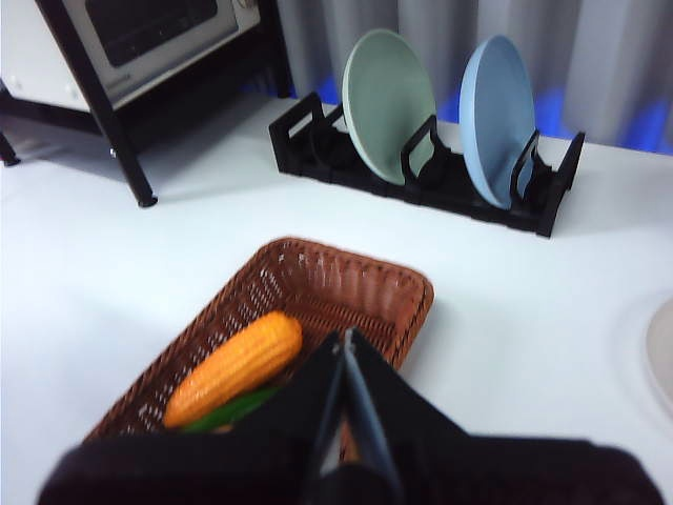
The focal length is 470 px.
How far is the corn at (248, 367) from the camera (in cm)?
39.1
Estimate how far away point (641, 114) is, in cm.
67.8
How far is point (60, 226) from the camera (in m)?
0.693
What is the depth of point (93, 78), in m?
0.572
